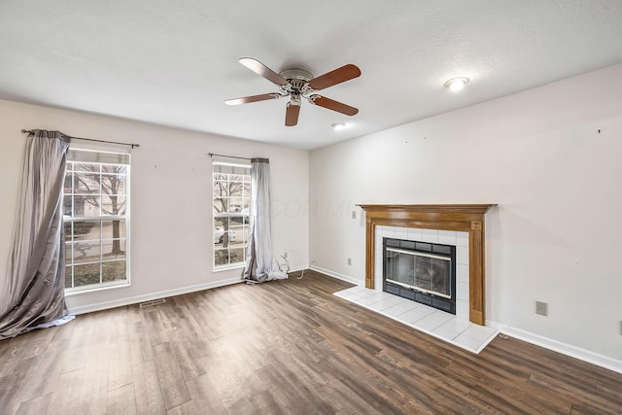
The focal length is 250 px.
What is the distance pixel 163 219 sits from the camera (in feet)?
12.4

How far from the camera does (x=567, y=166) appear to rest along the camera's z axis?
2.35 meters

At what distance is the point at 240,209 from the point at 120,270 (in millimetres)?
1990

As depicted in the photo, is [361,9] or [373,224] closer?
[361,9]

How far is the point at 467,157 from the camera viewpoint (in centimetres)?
302

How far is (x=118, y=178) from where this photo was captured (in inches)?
139

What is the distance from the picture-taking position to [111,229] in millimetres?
3504

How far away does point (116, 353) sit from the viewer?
2.34 metres

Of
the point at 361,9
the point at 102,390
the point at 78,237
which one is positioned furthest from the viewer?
the point at 78,237

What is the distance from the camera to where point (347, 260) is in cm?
457

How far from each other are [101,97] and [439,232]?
4.27 metres

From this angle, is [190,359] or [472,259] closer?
[190,359]

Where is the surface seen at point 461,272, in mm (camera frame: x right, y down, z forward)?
(1824, 791, 3037)

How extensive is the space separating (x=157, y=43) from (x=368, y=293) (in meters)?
3.83

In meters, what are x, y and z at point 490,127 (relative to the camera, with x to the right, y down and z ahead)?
(2.02, -0.90, 2.82)

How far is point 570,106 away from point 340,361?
3159mm

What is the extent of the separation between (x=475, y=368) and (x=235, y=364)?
2050 mm

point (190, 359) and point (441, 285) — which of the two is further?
point (441, 285)

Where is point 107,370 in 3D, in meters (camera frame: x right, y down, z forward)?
(-1.70, 1.36, 2.09)

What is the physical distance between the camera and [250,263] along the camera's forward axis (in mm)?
4508

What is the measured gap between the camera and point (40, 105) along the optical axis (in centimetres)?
293

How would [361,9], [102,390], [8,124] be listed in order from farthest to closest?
1. [8,124]
2. [102,390]
3. [361,9]

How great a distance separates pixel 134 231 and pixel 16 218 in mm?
1124
